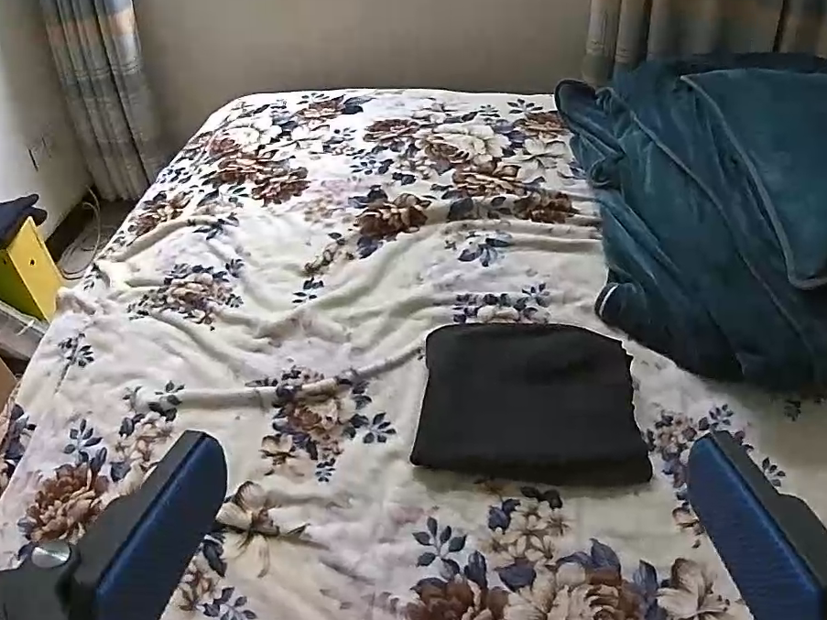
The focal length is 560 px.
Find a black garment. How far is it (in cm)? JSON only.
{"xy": [532, 408], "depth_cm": 77.4}
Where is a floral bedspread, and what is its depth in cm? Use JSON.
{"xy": [303, 288], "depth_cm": 98.2}
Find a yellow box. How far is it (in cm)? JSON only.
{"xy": [10, 256], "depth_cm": 131.5}
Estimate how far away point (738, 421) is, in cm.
77.5
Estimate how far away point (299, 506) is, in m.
0.674
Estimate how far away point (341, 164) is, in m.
1.294
